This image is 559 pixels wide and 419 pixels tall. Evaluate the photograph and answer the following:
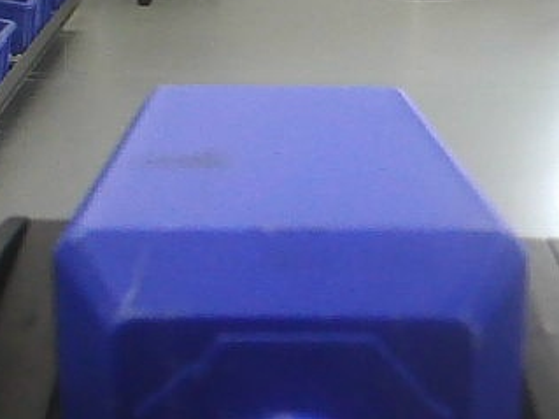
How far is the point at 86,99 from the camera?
271.6 centimetres

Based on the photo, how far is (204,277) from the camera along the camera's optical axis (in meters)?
0.077

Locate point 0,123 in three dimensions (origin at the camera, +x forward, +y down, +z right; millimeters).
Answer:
(2575, -257, -837)

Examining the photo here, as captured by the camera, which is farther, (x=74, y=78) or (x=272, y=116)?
(x=74, y=78)

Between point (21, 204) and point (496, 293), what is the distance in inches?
84.48

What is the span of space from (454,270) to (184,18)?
348.8 cm

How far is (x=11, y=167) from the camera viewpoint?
2316mm

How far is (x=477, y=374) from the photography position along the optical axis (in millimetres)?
77

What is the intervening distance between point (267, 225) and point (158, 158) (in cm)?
2.3

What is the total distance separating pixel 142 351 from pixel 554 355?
0.042 metres

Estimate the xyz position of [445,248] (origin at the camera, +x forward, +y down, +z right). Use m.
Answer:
(0.079, 0.003, 0.015)

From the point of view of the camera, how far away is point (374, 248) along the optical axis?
0.079m

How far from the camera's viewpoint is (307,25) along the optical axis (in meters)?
3.354

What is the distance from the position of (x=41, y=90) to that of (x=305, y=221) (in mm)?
2846

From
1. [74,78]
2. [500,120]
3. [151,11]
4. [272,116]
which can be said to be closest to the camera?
[272,116]

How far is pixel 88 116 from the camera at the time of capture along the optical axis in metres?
2.606

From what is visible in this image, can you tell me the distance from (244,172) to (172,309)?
0.088 ft

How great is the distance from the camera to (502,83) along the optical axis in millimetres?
2828

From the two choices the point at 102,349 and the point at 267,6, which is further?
the point at 267,6

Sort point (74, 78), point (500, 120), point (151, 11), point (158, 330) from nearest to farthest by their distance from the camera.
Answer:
point (158, 330)
point (500, 120)
point (74, 78)
point (151, 11)

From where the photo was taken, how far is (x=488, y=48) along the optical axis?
10.234 feet

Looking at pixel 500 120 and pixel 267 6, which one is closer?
pixel 500 120

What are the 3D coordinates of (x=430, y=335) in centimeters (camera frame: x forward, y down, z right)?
(7.5, 1.0, 1.3)
